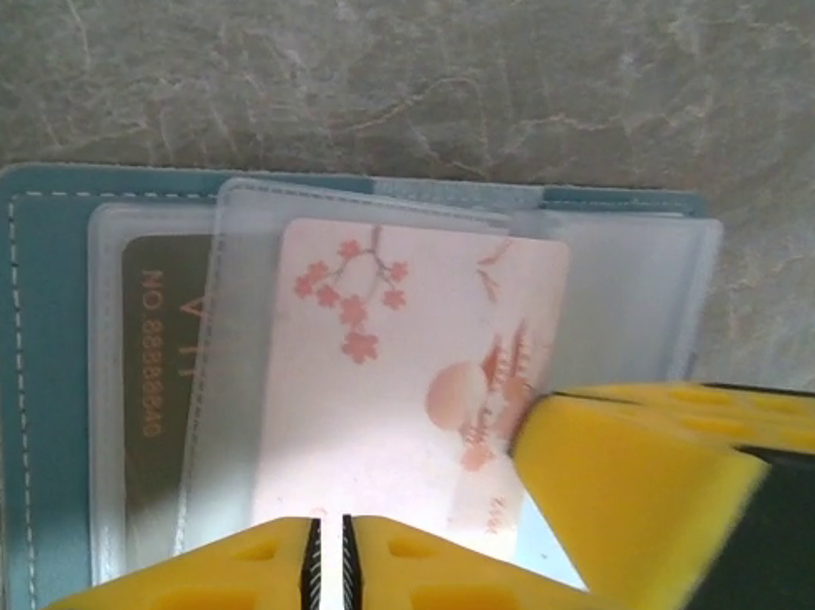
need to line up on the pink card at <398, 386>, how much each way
Right by 0.5 inches and up by 0.3 inches.
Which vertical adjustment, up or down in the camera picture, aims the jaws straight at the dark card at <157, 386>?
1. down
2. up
2
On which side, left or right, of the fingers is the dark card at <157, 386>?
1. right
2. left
2
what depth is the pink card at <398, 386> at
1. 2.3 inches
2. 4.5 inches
2
